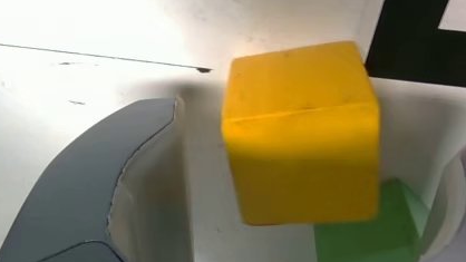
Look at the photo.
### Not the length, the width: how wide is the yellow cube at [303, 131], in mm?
39

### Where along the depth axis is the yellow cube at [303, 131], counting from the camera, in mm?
109

